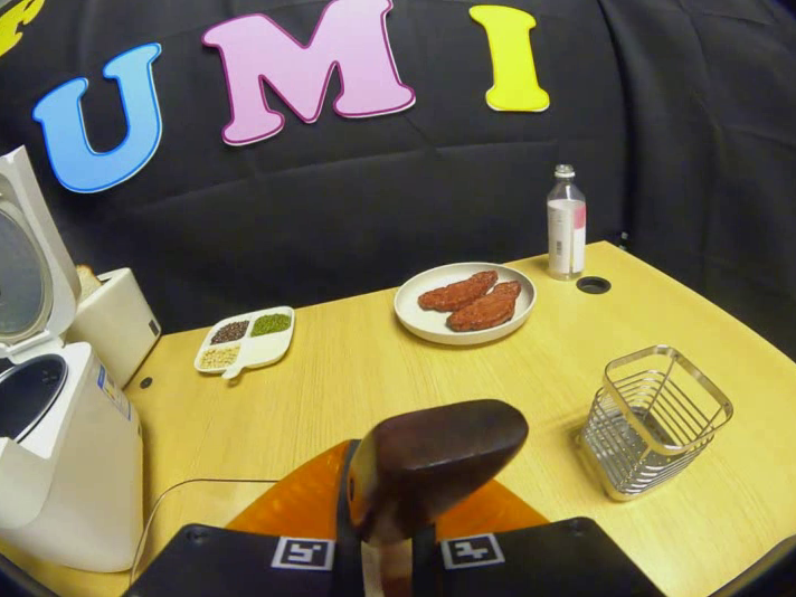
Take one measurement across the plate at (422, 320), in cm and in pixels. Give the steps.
Real size ≈ 21.4 cm
Edge pixels: (394, 303), (533, 303)
Size in the image = 533 - 394 = 139 px
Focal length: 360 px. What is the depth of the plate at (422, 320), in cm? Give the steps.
Depth = focal length × real size / size in the image = 360 × 21.4 / 139 = 55.4 cm
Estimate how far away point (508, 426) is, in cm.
6.9
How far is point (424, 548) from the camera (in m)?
0.07
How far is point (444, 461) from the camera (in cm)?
6.1
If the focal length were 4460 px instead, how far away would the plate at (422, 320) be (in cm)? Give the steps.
Depth = focal length × real size / size in the image = 4460 × 21.4 / 139 = 686.6 cm
